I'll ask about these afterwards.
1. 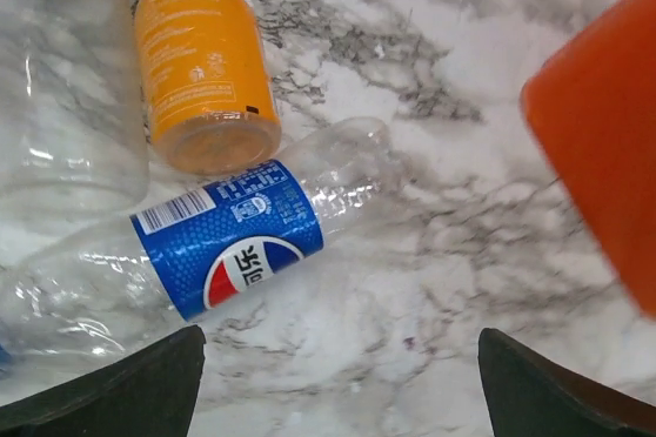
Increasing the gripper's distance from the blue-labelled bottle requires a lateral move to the right.
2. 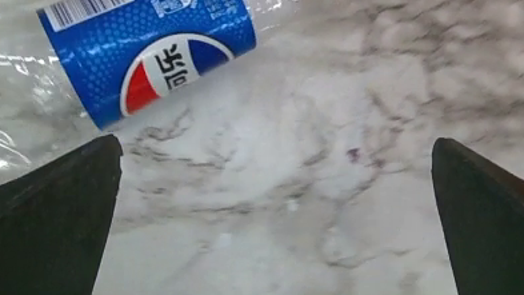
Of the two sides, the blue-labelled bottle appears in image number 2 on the left.
